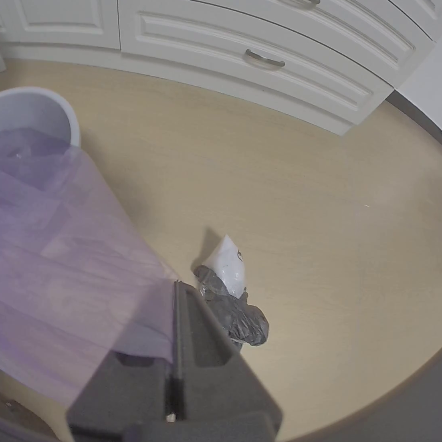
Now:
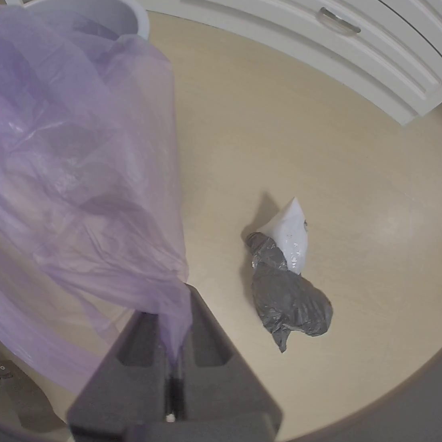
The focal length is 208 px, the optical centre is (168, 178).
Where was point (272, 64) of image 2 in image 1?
[208, 106]
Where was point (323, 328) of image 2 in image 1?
[262, 338]
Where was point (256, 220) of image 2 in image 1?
[202, 253]
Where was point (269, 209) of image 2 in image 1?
[212, 242]
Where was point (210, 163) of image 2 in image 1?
[157, 210]
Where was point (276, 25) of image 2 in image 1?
[208, 70]
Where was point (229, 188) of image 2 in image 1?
[175, 229]
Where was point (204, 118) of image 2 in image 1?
[148, 170]
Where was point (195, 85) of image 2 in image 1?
[139, 139]
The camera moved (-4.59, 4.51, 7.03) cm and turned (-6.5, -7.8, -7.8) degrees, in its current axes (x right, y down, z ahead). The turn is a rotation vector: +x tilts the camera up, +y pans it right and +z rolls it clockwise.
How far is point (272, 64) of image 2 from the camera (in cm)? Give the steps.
Match in image 1: (208, 106)
Lens distortion: too large to triangulate
Estimated depth ≈ 47.3 cm
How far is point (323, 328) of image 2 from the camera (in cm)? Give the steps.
Match in image 1: (262, 338)
Lens distortion: too large to triangulate
Estimated depth ≈ 18.2 cm
